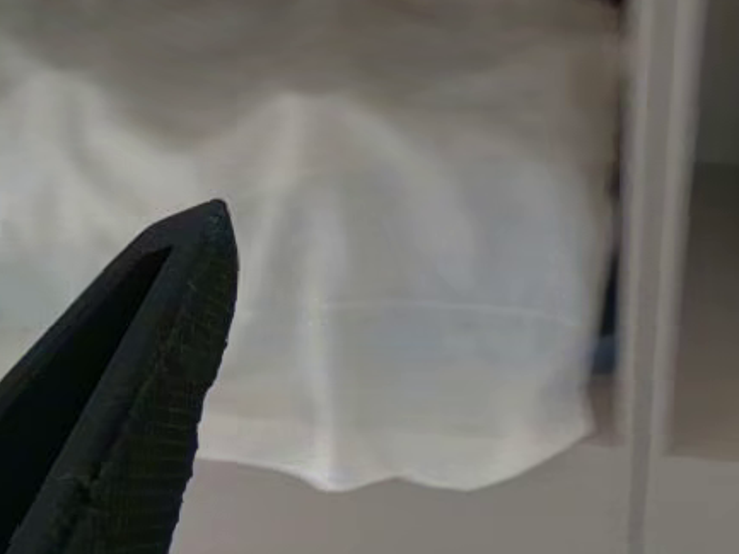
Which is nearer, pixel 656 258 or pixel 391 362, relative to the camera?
pixel 656 258

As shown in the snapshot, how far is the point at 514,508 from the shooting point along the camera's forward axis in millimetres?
872

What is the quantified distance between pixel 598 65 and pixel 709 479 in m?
0.314

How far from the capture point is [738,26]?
34.40 inches

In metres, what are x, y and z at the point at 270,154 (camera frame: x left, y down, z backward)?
(0.064, -0.086, -0.797)

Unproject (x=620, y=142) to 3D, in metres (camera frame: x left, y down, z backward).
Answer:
(-0.184, -0.100, -0.798)

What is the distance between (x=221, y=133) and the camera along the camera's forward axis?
0.808m

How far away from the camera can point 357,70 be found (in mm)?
793

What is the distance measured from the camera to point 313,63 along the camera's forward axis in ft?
2.645

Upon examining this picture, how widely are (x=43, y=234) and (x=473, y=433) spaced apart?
355 mm

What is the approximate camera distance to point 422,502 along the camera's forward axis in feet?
2.922

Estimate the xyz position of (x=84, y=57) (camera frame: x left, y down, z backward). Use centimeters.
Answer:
(19.8, -15.9, -84.7)

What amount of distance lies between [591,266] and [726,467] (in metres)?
0.178

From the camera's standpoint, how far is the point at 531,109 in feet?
2.555

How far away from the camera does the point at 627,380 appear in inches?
29.03

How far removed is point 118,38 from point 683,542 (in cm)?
57.9

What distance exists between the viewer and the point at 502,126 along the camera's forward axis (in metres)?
0.778

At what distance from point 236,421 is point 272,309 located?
9.5cm

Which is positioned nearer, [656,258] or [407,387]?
[656,258]

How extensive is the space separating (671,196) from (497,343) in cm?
23.8
